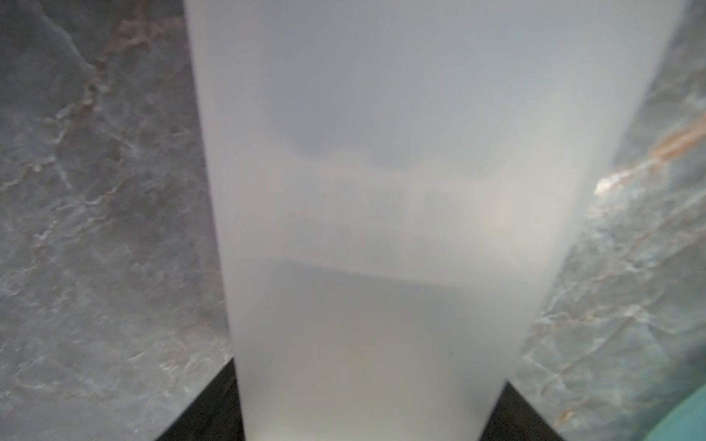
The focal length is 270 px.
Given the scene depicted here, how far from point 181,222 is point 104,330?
0.231 feet

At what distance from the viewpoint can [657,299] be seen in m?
0.086

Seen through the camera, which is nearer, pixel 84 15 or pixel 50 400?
pixel 84 15

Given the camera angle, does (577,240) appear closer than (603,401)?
Yes

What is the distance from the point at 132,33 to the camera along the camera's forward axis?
0.213 feet

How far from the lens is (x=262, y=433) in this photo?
73 mm

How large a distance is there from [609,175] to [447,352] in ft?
0.201

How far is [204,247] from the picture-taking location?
91 mm

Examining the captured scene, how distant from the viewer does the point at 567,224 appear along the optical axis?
0.252 ft

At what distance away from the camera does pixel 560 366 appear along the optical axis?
10.1 centimetres

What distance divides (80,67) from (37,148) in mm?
32

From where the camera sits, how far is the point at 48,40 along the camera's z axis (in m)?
0.067

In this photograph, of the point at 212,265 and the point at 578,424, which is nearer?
the point at 212,265

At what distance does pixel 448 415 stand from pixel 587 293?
0.058m

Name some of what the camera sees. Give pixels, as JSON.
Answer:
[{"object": "case", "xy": [379, 182]}]

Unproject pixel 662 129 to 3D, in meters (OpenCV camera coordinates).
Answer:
(0.076, -0.021, 0.066)

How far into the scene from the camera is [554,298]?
89 millimetres

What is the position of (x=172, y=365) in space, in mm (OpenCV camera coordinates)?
(-81, 60, 120)
